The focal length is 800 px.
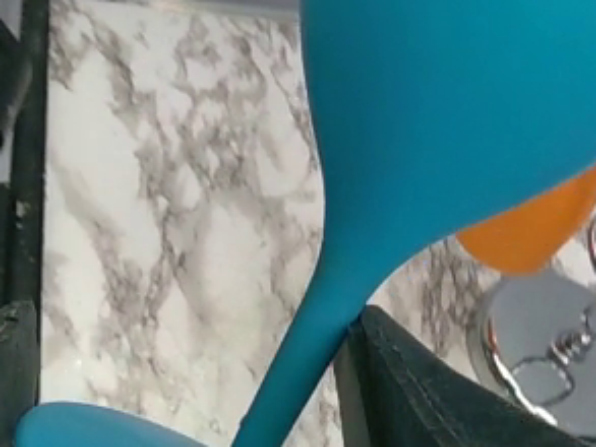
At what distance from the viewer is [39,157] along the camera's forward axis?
1.998ft

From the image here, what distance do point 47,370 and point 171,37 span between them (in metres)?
0.630

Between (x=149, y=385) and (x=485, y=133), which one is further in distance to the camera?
(x=149, y=385)

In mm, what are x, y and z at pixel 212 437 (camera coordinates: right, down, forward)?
(-57, 141, 524)

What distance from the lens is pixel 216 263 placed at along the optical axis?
602 millimetres

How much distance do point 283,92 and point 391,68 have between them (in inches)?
24.43

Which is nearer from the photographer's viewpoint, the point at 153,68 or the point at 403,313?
the point at 403,313

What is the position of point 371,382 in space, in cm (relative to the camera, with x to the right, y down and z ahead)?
(1.1, 2.3, 11.9)

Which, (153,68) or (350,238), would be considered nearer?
(350,238)

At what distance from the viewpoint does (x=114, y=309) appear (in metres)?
0.554

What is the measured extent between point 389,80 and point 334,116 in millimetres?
12

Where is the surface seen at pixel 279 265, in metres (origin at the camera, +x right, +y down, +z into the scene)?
(-0.015, 0.032, 0.619)

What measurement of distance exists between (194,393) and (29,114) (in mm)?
267

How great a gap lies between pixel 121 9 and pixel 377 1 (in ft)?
2.164

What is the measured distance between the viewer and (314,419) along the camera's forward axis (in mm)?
554

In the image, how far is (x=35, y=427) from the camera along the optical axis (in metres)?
0.119

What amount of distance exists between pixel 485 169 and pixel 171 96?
58.7 cm

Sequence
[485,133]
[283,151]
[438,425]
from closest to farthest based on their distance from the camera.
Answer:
[438,425], [485,133], [283,151]

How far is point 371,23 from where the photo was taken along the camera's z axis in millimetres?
115

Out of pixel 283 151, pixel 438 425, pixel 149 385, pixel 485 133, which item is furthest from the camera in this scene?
pixel 283 151

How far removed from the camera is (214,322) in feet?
1.878

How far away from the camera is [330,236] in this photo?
13.2cm

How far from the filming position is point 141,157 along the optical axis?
63.8 centimetres
